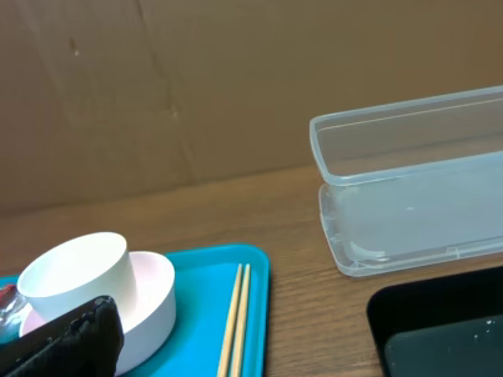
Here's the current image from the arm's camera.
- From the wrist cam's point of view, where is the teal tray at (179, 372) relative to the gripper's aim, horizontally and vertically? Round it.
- 0.10 m left, then 0.20 m down
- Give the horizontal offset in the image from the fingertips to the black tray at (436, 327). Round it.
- 0.10 m right
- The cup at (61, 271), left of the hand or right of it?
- left
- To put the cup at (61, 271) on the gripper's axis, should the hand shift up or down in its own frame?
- down
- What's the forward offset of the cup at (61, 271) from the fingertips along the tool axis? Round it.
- approximately 0.19 m
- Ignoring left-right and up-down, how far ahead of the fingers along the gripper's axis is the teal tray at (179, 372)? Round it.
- approximately 0.15 m
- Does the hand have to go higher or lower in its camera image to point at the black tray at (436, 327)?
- down
